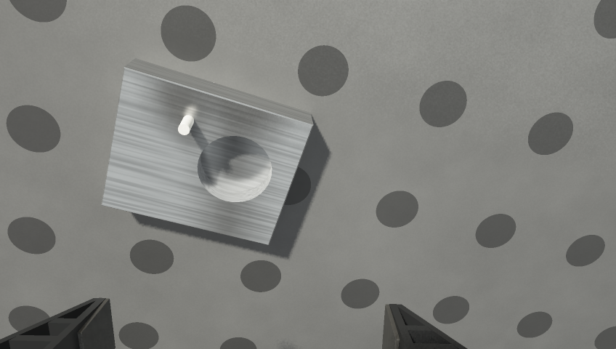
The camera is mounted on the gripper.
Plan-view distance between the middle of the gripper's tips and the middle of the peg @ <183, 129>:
0.04 meters
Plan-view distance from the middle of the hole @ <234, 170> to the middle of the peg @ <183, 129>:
0.03 meters
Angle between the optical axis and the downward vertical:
27 deg
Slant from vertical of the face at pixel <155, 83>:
90 deg
